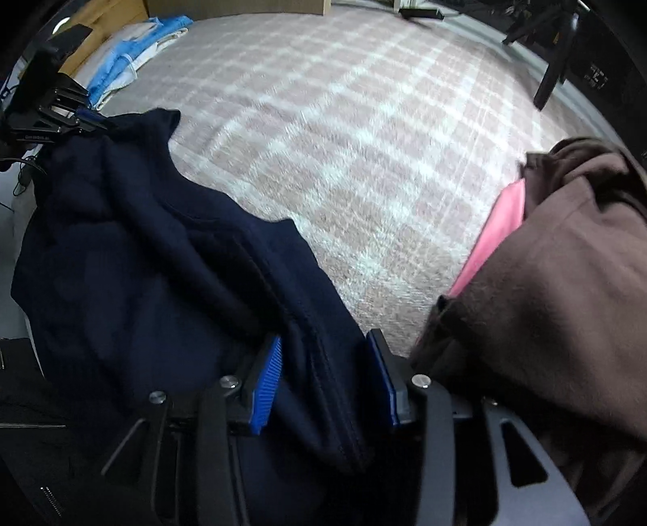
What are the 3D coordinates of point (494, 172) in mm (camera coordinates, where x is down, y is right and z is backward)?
(-76, 132, -152)

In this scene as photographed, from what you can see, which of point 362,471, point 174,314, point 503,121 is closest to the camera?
point 362,471

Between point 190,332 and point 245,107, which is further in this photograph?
point 245,107

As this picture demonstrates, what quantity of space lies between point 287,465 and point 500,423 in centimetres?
10.6

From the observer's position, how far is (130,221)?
124 mm

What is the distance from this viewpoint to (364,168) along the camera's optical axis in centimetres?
15.8

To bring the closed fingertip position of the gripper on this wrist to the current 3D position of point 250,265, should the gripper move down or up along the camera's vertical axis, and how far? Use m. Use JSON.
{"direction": "up", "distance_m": 0.039}

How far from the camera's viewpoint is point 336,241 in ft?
0.488

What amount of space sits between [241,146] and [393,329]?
16.9cm

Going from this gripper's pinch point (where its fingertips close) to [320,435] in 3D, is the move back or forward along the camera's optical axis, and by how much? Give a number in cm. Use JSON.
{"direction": "back", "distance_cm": 2.9}

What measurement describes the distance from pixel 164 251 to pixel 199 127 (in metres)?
0.136

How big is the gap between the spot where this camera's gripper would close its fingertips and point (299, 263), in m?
0.043

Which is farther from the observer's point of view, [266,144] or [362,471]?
[266,144]

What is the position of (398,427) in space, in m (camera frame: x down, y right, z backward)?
(0.047, 0.022, -0.062)

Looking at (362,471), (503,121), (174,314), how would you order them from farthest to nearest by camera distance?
(503,121) → (174,314) → (362,471)

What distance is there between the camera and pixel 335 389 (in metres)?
0.105

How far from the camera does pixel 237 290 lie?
121 millimetres

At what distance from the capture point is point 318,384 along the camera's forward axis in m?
0.107

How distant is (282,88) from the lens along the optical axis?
0.183 metres

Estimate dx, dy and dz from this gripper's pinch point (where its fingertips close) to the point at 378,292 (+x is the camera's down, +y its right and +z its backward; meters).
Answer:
(-0.024, 0.029, -0.012)

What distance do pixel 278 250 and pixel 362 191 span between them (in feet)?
0.220

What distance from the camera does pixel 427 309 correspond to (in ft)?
0.446

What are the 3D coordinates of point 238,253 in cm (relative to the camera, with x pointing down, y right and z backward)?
(-0.8, -4.2, -11.4)

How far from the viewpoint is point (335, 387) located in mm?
106

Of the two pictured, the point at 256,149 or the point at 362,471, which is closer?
the point at 362,471

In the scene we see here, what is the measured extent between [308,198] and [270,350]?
99 mm

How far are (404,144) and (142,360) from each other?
223 mm
